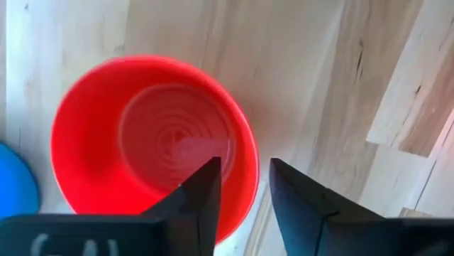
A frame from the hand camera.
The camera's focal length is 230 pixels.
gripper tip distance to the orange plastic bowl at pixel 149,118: 3.4 inches
